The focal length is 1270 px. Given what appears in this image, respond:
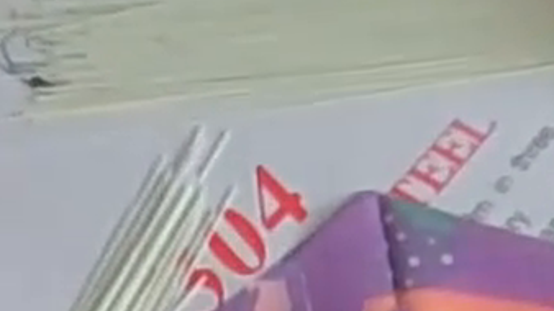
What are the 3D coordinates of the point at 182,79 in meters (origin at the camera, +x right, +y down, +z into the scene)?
(-0.054, -0.044, 0.739)

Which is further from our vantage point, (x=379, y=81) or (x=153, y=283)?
(x=379, y=81)

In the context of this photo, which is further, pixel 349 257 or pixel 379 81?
pixel 379 81

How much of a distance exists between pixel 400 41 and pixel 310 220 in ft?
0.445

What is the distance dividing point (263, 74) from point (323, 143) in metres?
0.064

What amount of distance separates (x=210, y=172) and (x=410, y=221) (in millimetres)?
116

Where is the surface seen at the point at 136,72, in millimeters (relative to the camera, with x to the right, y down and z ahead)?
(-81, -48, 749)

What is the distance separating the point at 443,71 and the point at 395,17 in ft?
0.168

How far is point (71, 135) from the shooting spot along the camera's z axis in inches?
28.67

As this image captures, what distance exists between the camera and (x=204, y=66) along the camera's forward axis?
743 millimetres

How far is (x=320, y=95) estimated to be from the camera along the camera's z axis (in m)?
0.722

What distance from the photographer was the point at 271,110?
28.29 inches

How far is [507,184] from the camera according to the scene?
2.179 feet

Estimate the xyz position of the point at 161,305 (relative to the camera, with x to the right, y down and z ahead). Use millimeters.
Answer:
(-58, 76, 647)

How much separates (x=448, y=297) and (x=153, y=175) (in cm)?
18.3

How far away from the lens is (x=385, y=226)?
2.160 feet

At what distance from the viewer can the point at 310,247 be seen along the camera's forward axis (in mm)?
659

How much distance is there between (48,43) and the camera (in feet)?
2.556

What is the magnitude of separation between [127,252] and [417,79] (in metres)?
0.191

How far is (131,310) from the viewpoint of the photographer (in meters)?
0.647
